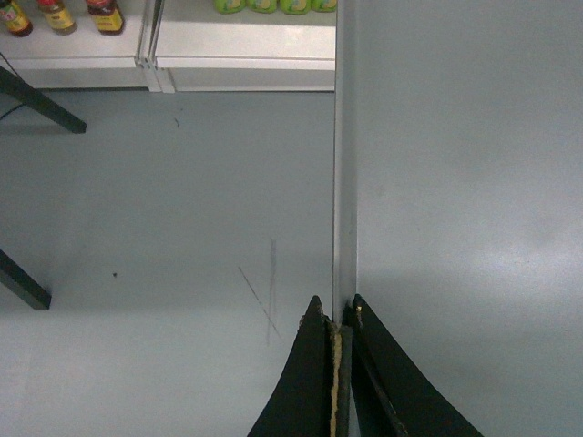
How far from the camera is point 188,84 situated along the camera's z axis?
112.0 centimetres

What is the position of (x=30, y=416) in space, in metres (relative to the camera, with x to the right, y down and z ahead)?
(-0.600, 0.430, 0.828)

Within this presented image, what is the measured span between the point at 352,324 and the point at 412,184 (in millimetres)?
51

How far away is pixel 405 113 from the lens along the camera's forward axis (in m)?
0.117

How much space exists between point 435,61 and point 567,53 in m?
0.055

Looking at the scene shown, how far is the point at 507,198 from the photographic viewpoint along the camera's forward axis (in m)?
0.113

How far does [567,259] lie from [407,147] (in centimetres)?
6.3

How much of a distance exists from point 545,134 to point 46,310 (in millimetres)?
1094

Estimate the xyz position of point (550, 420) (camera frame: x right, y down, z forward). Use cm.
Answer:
(7.6, 5.8, 11.0)

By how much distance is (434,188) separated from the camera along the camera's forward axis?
0.112 m

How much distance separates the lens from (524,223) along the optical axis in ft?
0.368

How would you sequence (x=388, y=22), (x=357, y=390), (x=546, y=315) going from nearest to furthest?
(x=357, y=390) < (x=546, y=315) < (x=388, y=22)

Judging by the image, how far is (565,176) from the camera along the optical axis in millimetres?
122

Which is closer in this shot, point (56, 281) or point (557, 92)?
point (557, 92)

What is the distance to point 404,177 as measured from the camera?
0.114 m

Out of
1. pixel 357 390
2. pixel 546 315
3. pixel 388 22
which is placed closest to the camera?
pixel 357 390

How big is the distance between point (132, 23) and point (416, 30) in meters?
1.171

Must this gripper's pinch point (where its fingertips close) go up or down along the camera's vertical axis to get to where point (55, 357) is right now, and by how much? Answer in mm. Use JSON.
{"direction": "down", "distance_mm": 292}

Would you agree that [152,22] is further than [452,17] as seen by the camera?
Yes

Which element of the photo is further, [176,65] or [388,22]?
[176,65]

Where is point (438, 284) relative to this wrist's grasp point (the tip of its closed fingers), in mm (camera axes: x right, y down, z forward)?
(31, -6, 4)

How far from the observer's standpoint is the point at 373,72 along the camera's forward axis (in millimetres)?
127

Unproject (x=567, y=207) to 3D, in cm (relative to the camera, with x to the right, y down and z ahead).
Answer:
(8.8, -0.6, 12.0)

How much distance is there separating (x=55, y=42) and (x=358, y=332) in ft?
4.182

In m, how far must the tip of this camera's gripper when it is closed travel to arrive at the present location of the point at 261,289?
0.859

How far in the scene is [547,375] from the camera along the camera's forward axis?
0.105 metres

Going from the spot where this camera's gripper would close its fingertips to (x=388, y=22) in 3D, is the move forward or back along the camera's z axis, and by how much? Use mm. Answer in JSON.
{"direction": "forward", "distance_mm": 29}
